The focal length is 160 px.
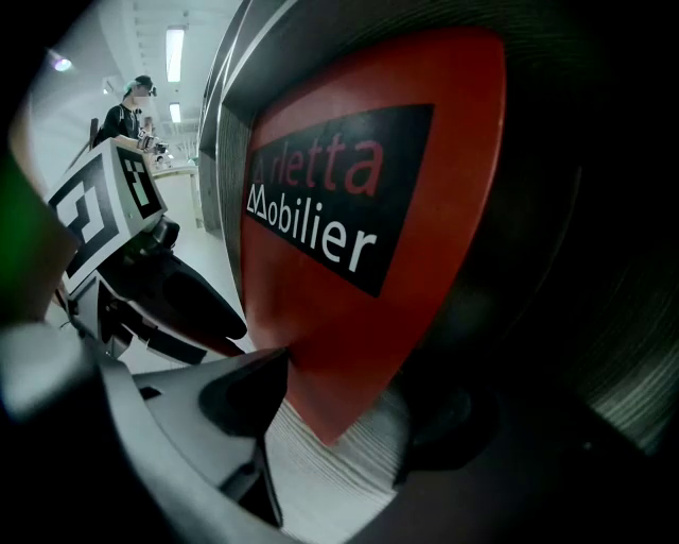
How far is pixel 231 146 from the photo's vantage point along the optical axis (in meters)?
0.102

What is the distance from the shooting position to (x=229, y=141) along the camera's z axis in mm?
99

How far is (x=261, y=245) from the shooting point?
0.109 m

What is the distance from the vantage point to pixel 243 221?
0.135 m

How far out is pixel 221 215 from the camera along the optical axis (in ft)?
0.411

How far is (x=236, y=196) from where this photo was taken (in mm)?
127

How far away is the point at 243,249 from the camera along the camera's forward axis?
0.145 m

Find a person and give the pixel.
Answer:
(128, 107)

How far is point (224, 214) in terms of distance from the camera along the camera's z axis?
0.126 metres
